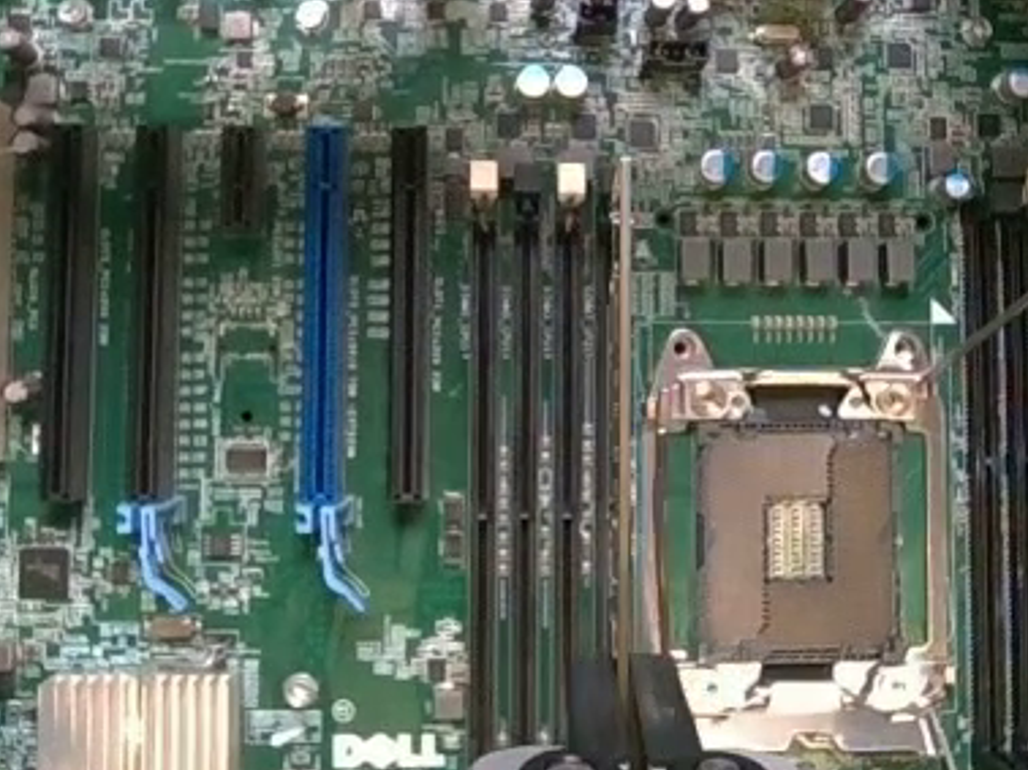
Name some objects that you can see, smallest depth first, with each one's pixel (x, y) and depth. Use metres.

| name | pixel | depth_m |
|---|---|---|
| blue PCI slot | [322, 507] | 0.249 |
| black RAM slot | [72, 159] | 0.257 |
| black RAM slot | [159, 178] | 0.258 |
| black RAM slot | [243, 148] | 0.258 |
| black RAM slot | [409, 153] | 0.261 |
| black RAM slot | [485, 276] | 0.263 |
| black RAM slot | [569, 235] | 0.264 |
| black RAM slot | [605, 357] | 0.266 |
| black RAM slot | [983, 289] | 0.270 |

